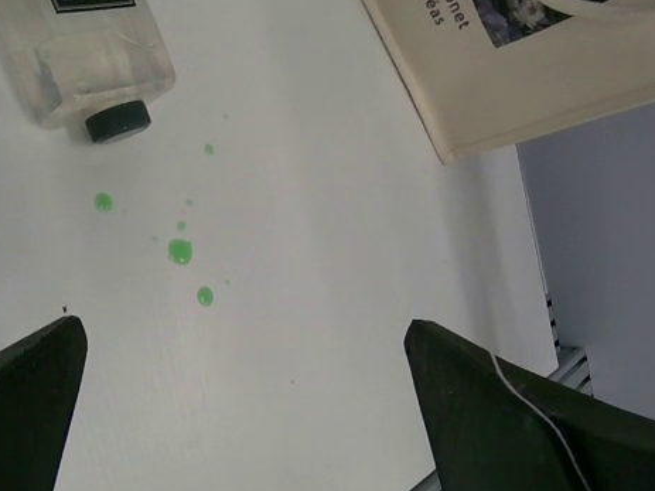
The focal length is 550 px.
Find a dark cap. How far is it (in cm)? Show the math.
Pixel: (115, 123)
Endpoints: (90, 133), (147, 112)
Apparent size = √((147 − 90)² + (133 − 112)²) = 61 px
Actual size ≈ 3.4 cm
Distance from the camera = focal length × actual size / apparent size = 550 × 3.4 / 61 = 30.7 cm
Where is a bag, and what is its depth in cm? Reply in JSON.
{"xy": [511, 48], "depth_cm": 49.2}
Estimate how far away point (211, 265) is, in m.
0.377
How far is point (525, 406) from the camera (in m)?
0.088
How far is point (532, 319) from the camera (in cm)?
71.4
